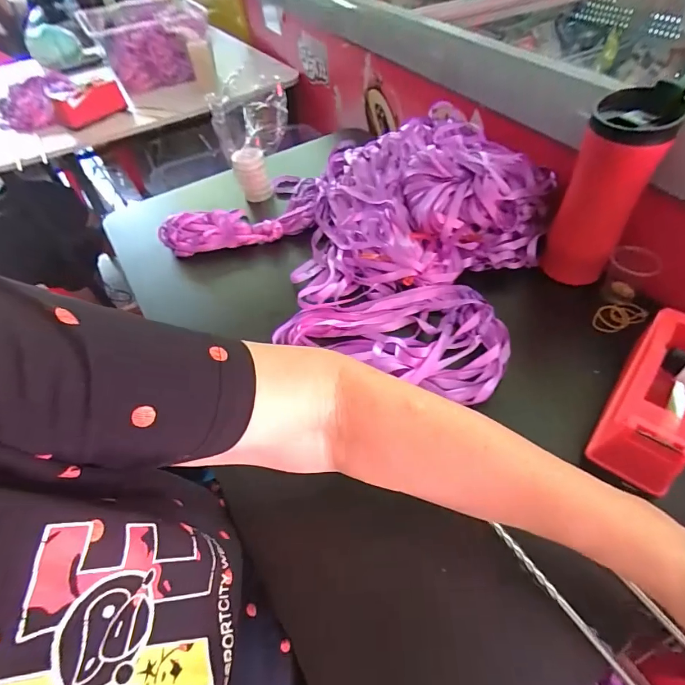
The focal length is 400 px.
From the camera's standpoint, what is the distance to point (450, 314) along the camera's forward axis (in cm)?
45.2

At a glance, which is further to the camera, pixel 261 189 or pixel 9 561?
pixel 261 189

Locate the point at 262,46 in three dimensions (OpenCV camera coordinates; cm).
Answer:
(-27.3, -106.1, 142.3)

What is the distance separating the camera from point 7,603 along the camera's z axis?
6.21 inches

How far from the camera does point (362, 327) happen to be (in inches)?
17.77

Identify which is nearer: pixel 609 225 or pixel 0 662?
pixel 0 662

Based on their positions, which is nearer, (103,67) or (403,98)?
(403,98)

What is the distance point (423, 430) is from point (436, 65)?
2.805ft

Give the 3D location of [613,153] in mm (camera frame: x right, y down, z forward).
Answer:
(251, -175, 345)

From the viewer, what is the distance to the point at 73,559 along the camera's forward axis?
0.599ft

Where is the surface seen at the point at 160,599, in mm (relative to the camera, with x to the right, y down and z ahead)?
(-95, 136, 222)

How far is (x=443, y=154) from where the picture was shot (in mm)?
482

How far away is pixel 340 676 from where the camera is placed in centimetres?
28.7

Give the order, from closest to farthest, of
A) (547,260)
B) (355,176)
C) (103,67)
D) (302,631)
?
(302,631)
(547,260)
(355,176)
(103,67)

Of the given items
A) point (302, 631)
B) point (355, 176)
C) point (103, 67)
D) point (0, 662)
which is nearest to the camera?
point (0, 662)

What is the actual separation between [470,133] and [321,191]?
0.227m

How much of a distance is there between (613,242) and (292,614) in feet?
1.557

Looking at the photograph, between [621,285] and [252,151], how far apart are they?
0.566 m

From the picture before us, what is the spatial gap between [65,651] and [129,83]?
57.47 inches

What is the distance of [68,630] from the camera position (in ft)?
0.583

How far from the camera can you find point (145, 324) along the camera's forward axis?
212 mm

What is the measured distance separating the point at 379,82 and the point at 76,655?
37.42 inches

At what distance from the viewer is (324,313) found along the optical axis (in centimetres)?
46.2
